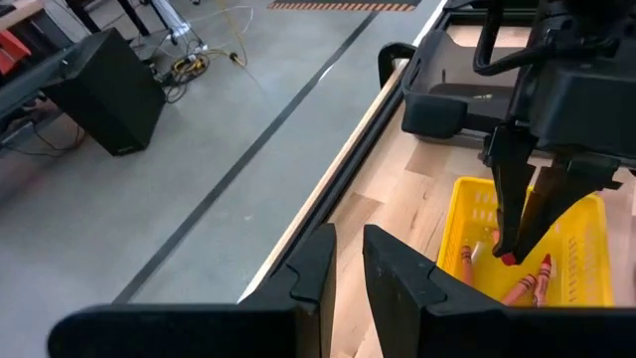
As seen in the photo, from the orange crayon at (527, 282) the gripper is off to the left.
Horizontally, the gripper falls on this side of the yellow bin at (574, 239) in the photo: left
